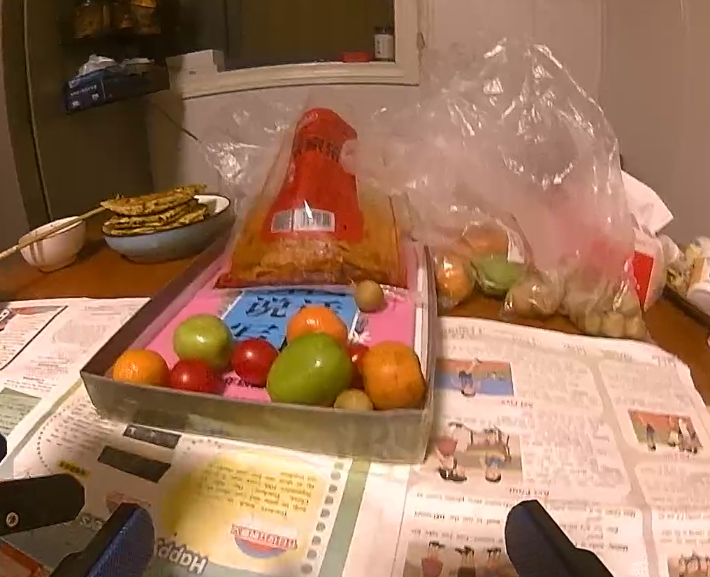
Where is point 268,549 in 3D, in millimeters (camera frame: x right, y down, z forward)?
(-41, 122, 173)

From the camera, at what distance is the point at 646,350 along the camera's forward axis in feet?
1.091

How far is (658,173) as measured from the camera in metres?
0.954

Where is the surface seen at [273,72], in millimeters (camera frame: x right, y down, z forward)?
(-248, -721, 1265)

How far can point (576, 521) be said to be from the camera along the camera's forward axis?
0.598 feet

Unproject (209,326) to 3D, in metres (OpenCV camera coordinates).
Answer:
(-0.098, 0.023, 0.276)

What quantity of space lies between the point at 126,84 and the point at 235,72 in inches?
16.24

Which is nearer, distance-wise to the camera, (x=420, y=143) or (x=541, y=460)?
(x=541, y=460)

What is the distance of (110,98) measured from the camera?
89.9 centimetres

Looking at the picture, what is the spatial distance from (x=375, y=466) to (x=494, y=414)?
9.2cm

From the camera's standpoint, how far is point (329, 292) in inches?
15.61

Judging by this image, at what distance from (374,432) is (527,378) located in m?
0.146

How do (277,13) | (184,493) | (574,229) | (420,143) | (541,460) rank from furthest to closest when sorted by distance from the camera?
1. (277,13)
2. (420,143)
3. (574,229)
4. (541,460)
5. (184,493)

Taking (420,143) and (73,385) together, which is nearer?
(73,385)

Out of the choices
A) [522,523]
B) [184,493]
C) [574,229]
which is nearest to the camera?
[522,523]

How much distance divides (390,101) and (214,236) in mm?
973

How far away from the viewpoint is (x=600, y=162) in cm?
30.2

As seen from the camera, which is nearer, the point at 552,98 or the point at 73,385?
the point at 73,385

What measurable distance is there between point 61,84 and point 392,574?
1241mm

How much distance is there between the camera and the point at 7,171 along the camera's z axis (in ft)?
2.424

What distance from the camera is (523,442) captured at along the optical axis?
9.41 inches

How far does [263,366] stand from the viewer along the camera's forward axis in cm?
26.3

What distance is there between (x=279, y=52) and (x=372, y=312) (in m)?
1.286
